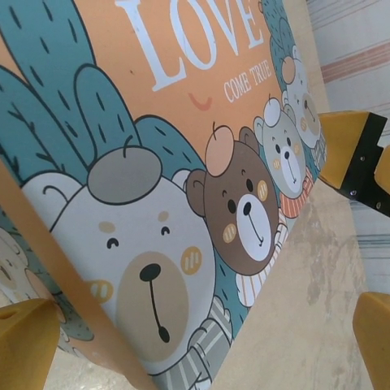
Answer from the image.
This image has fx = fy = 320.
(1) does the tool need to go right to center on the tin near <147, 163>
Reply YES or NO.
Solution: NO.
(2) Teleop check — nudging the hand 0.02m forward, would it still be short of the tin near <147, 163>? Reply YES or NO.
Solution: NO.
